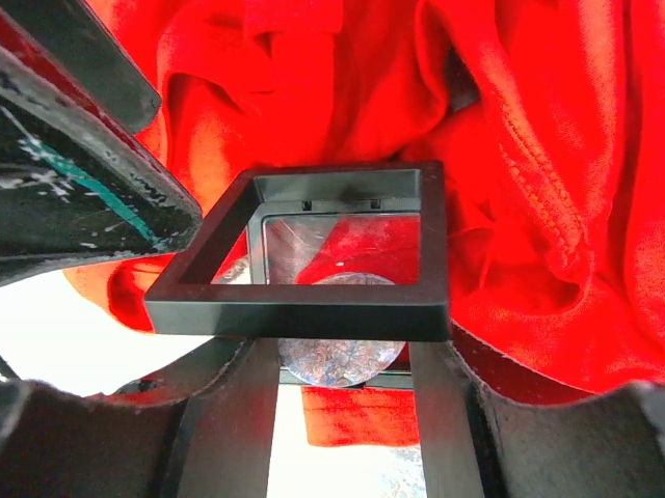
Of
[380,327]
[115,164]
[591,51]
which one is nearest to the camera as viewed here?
[115,164]

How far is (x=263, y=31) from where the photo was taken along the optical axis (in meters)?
0.125

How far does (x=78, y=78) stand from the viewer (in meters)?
0.102

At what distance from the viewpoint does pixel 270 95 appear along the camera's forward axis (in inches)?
5.67

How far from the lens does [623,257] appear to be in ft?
0.446

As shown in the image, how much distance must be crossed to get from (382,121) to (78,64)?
8.5 centimetres

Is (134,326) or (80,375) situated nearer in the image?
(134,326)

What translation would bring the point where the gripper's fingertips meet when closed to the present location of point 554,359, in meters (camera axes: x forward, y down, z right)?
(0.003, 0.021, 0.073)

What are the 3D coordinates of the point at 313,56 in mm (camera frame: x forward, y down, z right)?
(131, -56, -5)

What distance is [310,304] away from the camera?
0.094 m

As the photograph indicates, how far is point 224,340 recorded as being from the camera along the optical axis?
10.2cm

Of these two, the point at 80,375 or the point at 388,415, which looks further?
the point at 80,375

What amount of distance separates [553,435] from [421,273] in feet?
0.174

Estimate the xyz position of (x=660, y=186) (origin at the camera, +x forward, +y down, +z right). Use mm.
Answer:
(114, -17, 86)

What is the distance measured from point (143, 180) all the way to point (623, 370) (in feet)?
0.519

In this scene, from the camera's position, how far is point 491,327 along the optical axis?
150 millimetres

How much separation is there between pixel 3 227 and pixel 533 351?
0.152 meters

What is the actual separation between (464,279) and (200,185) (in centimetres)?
9.7

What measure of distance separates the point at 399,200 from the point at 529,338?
66mm

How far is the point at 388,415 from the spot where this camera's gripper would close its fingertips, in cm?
5.2

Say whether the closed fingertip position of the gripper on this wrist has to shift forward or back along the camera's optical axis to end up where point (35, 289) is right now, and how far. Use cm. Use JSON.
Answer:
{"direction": "forward", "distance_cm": 4.7}

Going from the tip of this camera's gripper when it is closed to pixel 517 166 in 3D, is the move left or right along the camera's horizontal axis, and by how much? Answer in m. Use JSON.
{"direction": "right", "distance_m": 0.045}

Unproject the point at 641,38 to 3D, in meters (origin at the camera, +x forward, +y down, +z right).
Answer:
(0.109, -0.053, 0.078)

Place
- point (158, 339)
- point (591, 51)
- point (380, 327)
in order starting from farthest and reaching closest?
point (158, 339) > point (591, 51) > point (380, 327)

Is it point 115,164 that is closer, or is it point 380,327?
point 115,164

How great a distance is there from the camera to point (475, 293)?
0.144 m

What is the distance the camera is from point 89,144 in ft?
0.222
